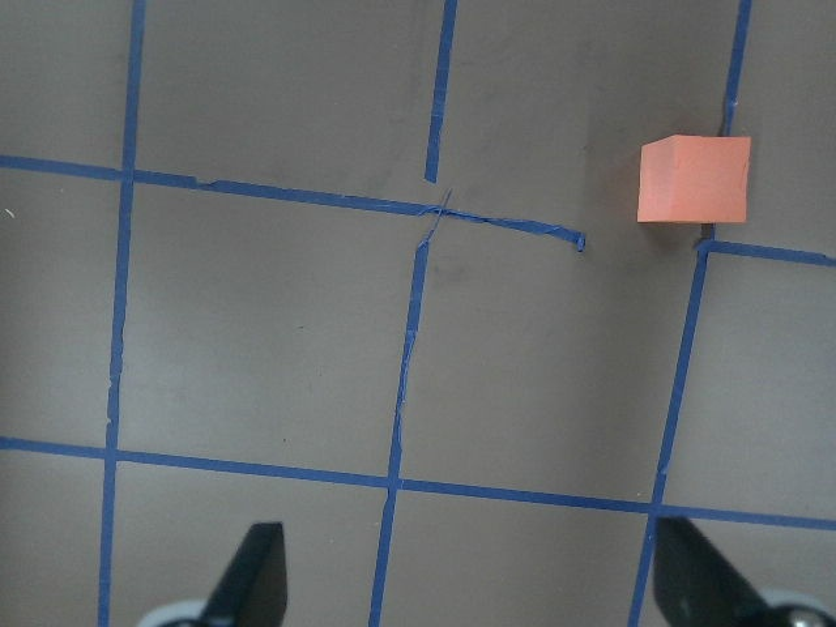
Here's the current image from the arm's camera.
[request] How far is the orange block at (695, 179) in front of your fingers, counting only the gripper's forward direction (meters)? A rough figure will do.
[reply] approximately 0.30m
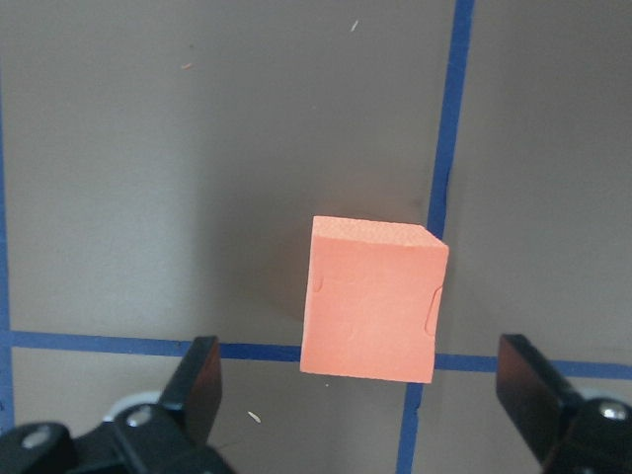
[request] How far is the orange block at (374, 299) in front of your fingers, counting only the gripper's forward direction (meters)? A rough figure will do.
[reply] approximately 0.04m
